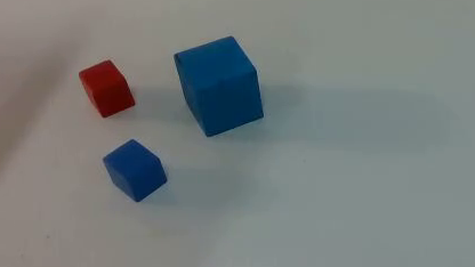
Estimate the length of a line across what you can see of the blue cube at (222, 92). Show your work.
Physical size: about 6.7 cm
Endpoints: (206, 43), (234, 126)
Size in the image = sqrt((234 - 206)^2 + (126 - 43)^2) = 88 px
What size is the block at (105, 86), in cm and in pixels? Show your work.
Physical size: about 4.0 cm
Endpoints: (96, 65), (117, 112)
Size in the image = sqrt((117 - 96)^2 + (112 - 65)^2) = 51 px
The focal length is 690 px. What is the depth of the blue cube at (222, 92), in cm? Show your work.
Distance from the camera = focal length * physical size / size in the image = 690 * 6.7 / 88 = 52.5 cm
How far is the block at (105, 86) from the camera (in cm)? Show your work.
Distance from the camera = focal length * physical size / size in the image = 690 * 4.0 / 51 = 54.1 cm
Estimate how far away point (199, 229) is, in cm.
48.9
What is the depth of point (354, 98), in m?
0.579
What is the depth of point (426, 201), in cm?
50.3
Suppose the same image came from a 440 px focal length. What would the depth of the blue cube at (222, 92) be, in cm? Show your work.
Distance from the camera = focal length * physical size / size in the image = 440 * 6.7 / 88 = 33.5 cm
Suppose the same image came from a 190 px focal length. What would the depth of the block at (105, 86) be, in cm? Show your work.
Distance from the camera = focal length * physical size / size in the image = 190 * 4.0 / 51 = 14.9 cm
